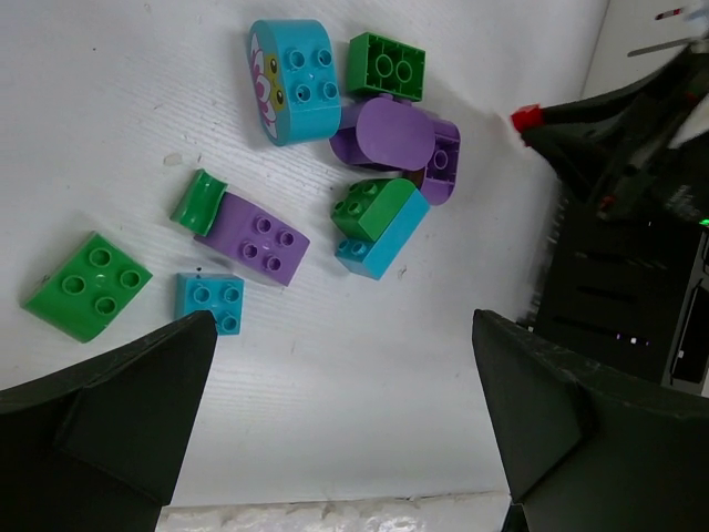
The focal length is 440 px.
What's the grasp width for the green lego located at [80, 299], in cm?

Roughly 3.1 centimeters.

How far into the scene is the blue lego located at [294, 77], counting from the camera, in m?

Roughly 0.215 meters.

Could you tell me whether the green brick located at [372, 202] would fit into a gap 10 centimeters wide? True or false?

True.

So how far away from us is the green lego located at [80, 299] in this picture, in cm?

Roughly 19.5 centimeters.

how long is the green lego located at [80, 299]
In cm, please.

Roughly 4.5 centimeters.

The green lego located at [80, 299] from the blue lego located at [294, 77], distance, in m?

Roughly 0.146 meters.

